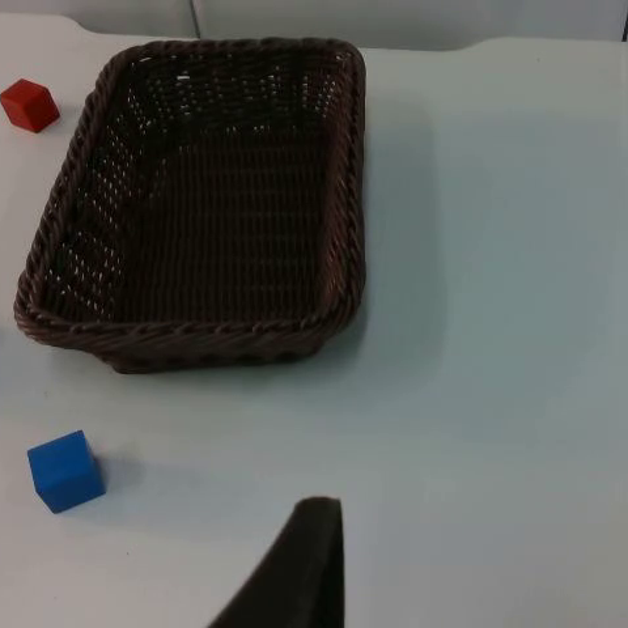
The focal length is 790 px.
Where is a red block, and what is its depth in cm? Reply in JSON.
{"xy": [28, 104], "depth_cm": 63.7}
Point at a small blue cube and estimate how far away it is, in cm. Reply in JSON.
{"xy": [62, 463], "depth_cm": 42.0}
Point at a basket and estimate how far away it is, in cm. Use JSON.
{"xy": [199, 242], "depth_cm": 55.4}
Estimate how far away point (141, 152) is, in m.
0.60
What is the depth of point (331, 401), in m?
0.47
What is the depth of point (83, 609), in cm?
39.6
